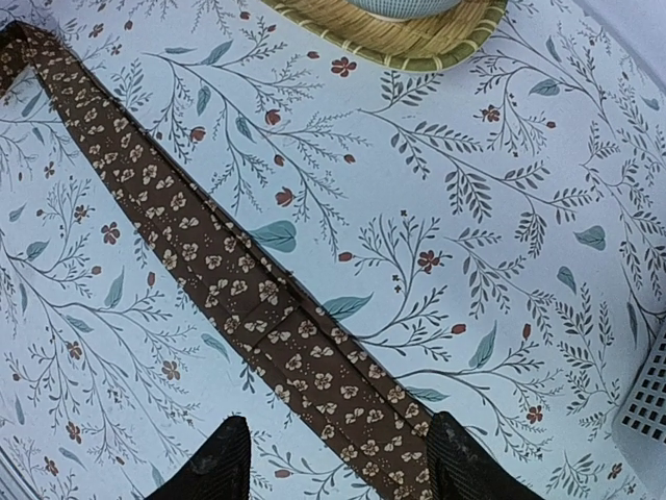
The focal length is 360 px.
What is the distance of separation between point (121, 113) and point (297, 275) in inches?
7.19

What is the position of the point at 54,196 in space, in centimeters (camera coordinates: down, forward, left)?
(-4.1, 22.1, 22.4)

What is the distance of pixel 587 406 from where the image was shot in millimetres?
203

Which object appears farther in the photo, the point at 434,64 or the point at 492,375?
the point at 492,375

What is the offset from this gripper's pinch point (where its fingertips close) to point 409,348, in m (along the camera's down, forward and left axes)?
(0.010, 0.116, -0.045)

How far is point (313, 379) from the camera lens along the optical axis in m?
0.205

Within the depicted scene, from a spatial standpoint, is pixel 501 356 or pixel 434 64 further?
pixel 501 356

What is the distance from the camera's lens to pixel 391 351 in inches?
8.26

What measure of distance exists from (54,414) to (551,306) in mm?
393

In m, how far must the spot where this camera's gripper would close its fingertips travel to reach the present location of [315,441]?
0.135

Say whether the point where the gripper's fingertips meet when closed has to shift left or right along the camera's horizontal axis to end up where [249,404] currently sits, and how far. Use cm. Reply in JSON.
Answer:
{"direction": "left", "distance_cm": 5.6}

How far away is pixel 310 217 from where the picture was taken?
0.216 meters

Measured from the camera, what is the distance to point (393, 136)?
21.9cm

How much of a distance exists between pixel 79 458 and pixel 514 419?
341 mm

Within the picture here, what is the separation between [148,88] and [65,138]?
8.6cm

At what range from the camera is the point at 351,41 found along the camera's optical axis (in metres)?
0.188

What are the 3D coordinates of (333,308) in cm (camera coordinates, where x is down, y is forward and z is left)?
(3.7, 21.2, 0.1)

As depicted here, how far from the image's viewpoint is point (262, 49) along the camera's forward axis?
0.226 metres

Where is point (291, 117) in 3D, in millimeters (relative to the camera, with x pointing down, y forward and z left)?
(-85, 222, 28)

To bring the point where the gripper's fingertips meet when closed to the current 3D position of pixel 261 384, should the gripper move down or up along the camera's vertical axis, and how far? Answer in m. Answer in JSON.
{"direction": "down", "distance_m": 0.034}

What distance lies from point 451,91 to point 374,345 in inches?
6.99

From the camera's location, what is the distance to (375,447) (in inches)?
7.90

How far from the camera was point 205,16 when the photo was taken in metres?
0.230

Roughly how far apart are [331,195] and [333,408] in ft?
0.432
